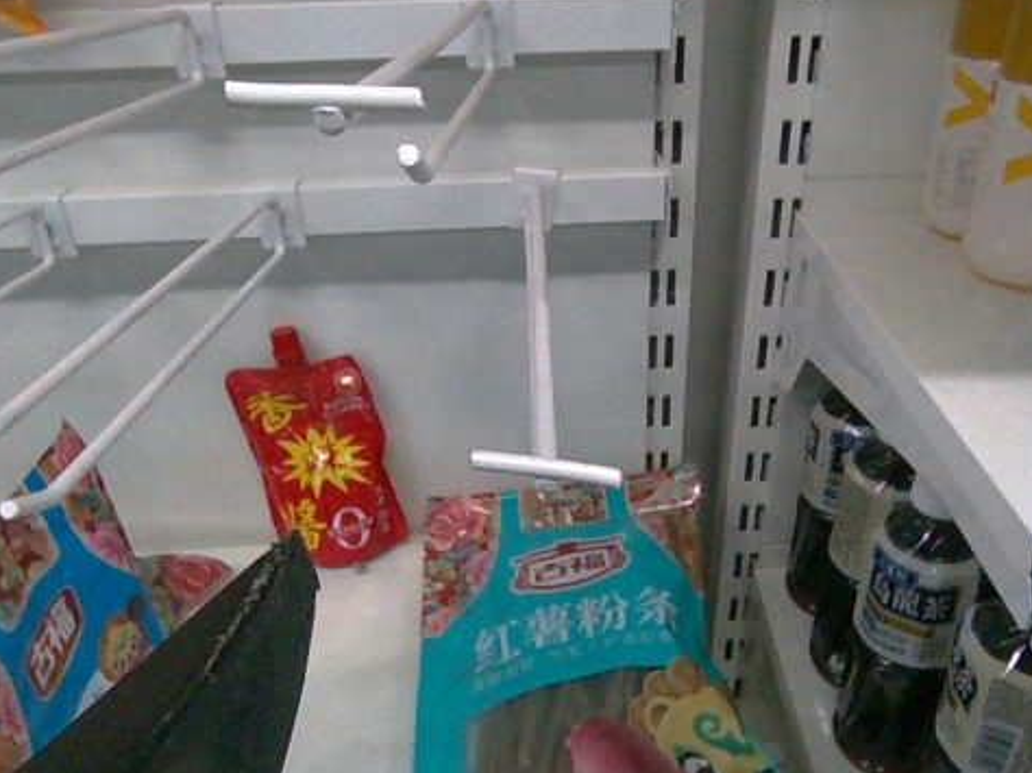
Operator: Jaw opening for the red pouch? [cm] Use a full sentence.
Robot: Side to side, the width of the red pouch is about 9.0cm.
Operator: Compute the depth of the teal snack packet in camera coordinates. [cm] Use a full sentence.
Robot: The teal snack packet sits 45.7cm from the camera.
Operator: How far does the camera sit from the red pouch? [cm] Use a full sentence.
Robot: The scene depth at the red pouch is 59.5cm.
